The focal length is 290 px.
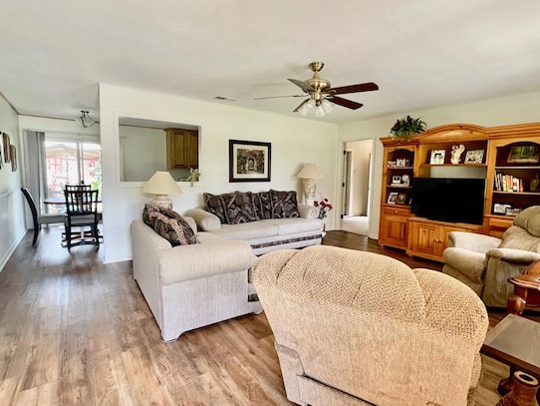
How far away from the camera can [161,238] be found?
2402 mm

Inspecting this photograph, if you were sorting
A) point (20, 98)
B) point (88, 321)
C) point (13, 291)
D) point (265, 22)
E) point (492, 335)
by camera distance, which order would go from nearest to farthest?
point (492, 335) < point (265, 22) < point (88, 321) < point (13, 291) < point (20, 98)

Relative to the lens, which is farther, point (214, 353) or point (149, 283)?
point (149, 283)

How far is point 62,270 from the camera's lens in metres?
3.72

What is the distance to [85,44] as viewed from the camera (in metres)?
2.52

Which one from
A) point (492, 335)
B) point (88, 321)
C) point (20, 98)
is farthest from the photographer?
point (20, 98)

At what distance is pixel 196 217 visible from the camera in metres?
4.13

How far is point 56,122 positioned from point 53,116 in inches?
10.4

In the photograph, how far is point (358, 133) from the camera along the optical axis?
5949mm

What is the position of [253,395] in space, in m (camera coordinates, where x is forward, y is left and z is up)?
(1.70, 0.09, -1.11)

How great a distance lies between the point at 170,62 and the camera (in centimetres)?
290

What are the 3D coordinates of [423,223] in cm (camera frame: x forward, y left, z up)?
(437, -235, -31)

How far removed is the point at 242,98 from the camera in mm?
4291

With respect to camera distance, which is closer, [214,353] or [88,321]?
[214,353]

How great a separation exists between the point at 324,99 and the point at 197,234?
192cm

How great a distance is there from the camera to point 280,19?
204 centimetres

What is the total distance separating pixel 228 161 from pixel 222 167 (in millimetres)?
150

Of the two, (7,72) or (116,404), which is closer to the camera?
(116,404)

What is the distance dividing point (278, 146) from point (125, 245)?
3.14 m

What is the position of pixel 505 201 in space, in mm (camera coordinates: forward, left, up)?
(4045, -3351, 34)

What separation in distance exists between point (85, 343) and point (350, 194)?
7.67 meters

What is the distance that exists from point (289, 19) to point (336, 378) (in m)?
2.20

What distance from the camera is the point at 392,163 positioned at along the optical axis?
16.7 feet
